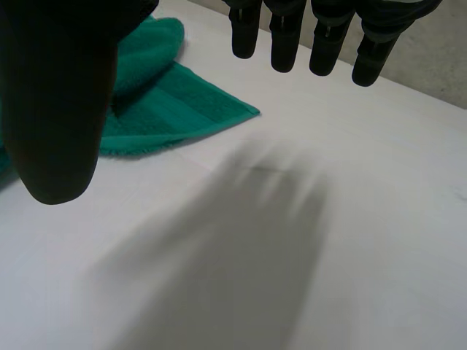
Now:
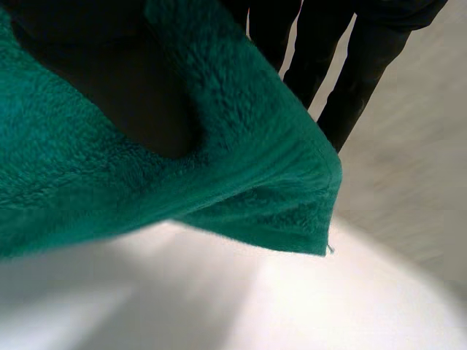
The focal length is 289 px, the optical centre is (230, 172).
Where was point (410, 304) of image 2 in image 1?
out of view
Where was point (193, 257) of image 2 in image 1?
[310, 112]
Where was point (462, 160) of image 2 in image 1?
out of view
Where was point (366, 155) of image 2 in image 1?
out of view
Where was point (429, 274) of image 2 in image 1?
out of view
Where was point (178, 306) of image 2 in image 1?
[308, 139]
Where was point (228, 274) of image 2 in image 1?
[342, 123]
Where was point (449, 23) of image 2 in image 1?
out of view
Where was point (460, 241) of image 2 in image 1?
out of view
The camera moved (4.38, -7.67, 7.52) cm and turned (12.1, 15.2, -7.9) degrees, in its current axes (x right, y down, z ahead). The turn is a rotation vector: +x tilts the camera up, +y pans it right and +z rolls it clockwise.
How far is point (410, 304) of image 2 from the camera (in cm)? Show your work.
Same point in image 1: out of view, so can't triangulate
Depth by eye ≈ 44.4 cm
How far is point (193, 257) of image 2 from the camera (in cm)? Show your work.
Same point in image 1: (310, 112)
Lens distortion: small
Without the rotation = (310, 112) rotated by (-12.1, -15.2, 7.9) degrees = (234, 181)
Disparity in y = 181 - 257 = -76 px
Pixels from centre = 181 - 172 = 9 px
Depth = (focal length · move down - pixels from centre · move ahead) / disparity = (289 · (-7.67) - 9 · 7.52) / (-76) = (-2216.63 - 67.68) / (-76) = -2284.31 / (-76) = 30.1 cm
